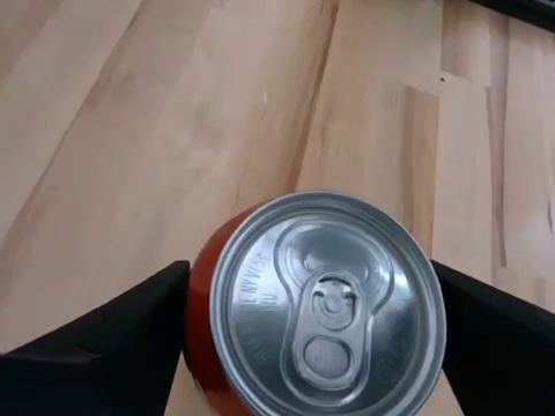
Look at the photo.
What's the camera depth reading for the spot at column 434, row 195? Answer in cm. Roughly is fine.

25 centimeters

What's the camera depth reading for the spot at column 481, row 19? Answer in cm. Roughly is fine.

34 centimeters

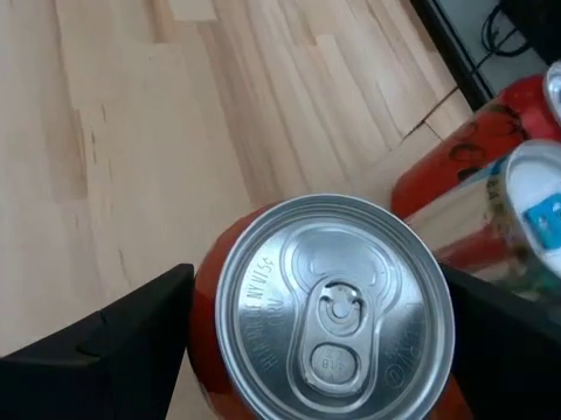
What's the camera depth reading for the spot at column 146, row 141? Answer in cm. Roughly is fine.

29 centimeters

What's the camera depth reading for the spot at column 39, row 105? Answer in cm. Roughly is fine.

27 centimeters

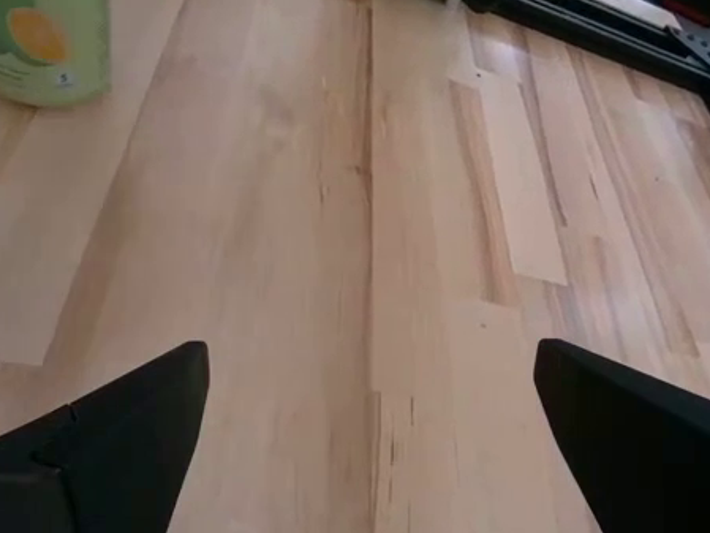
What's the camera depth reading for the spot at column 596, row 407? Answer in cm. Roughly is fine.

9 centimeters

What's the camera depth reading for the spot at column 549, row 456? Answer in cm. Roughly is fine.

26 centimeters

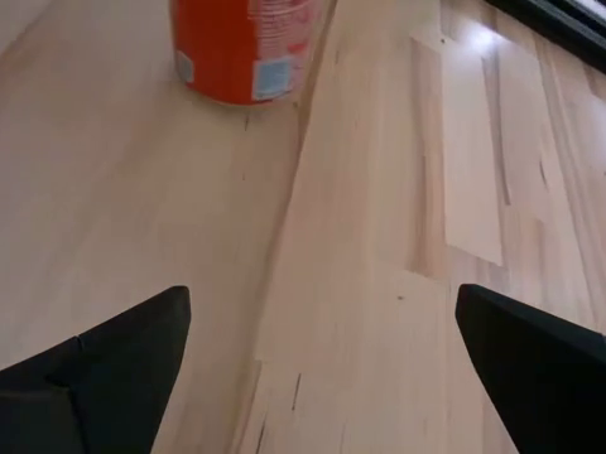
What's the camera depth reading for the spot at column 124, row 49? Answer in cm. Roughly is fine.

20 centimeters

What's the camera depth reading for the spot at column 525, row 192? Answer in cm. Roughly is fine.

29 centimeters

